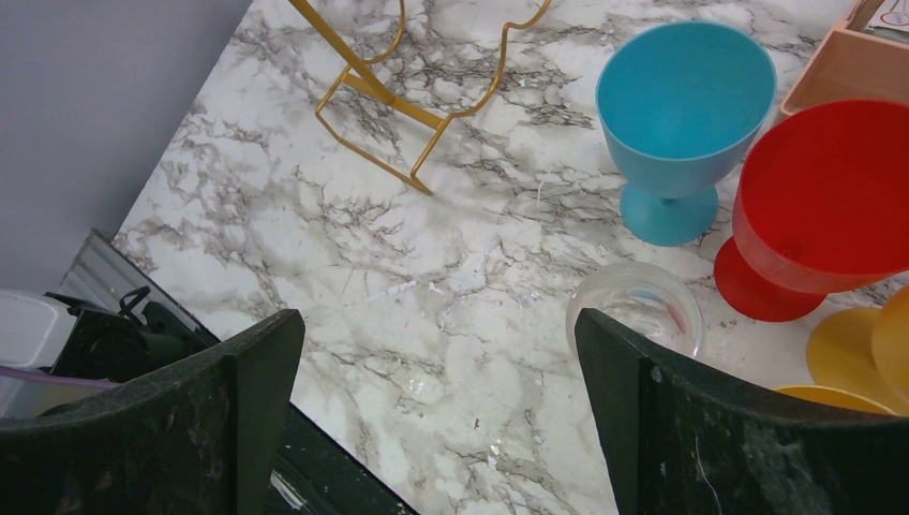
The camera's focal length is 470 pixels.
> Quick one: tapping the red cup @ column 850, row 161 to move it nearer the blue cup @ column 686, row 86. right or left side, as seen in the image?
right
> Would you agree or disagree that, from the camera's view, the red cup @ column 850, row 161 is not on the gripper's right?
disagree
> Pulling the blue cup @ column 686, row 86 to centre it in the picture: is the leading edge its right or left side?
left
